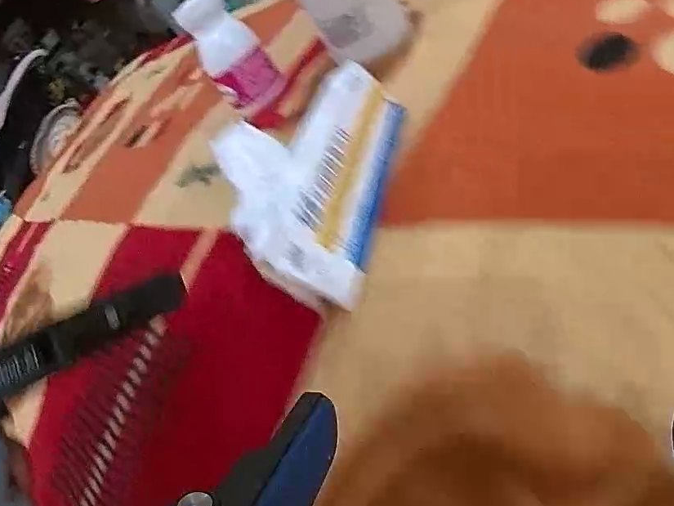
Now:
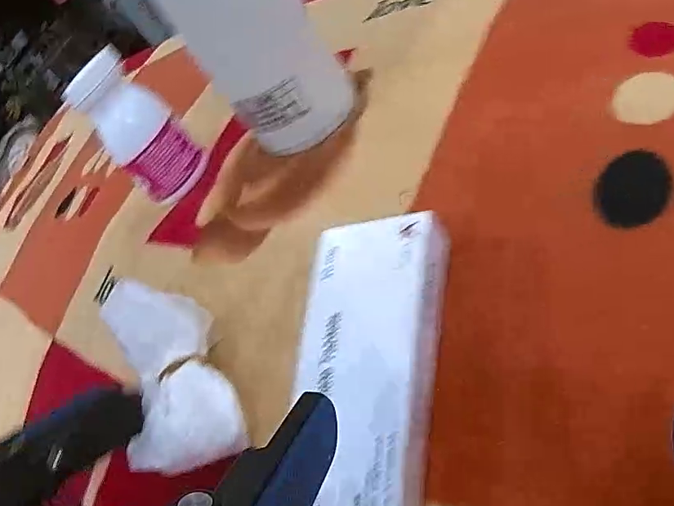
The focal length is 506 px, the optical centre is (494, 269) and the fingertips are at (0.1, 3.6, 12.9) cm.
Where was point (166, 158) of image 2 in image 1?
[253, 73]
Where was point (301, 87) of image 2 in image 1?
[372, 14]
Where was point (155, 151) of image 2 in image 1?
[245, 67]
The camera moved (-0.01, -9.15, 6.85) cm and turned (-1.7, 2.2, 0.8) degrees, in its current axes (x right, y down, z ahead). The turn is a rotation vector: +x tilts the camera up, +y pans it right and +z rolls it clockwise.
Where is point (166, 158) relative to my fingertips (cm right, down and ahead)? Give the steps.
Match in image 1: (253, 73)
Lens distortion: too large to triangulate
Depth ≈ 26.0 cm
Right of the camera ≈ -20.4 cm
Down from the camera ≈ -6.9 cm
From the fingertips = (right, down, depth) - fingertips = (-20.4, -6.9, 26.0) - (0.1, 3.6, 12.9) = (-20.5, -10.5, 13.1) cm
Between the fingers? no
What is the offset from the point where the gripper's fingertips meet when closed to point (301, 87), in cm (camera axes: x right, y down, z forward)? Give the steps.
Match in image 1: (372, 14)
Lens distortion: too large to triangulate
Depth ≈ 23.2 cm
Right of the camera ≈ -9.8 cm
Down from the camera ≈ -9.2 cm
From the fingertips = (right, down, depth) - fingertips = (-9.8, -9.2, 23.2) - (0.1, 3.6, 12.9) = (-9.9, -12.8, 10.3) cm
Between the fingers? no
